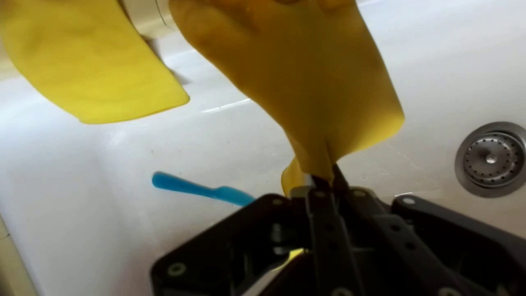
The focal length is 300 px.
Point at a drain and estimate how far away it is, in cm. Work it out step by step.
Location: (490, 159)
Edges: (490, 123), (490, 197)
Apparent size = 197 - 123 = 74 px
Physical size ~ 10.9 cm
Depth = focal length * physical size / apparent size = 300 * 10.9 / 74 = 44.2 cm
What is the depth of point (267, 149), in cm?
43.7
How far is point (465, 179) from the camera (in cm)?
44.2
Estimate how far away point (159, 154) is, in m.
0.444
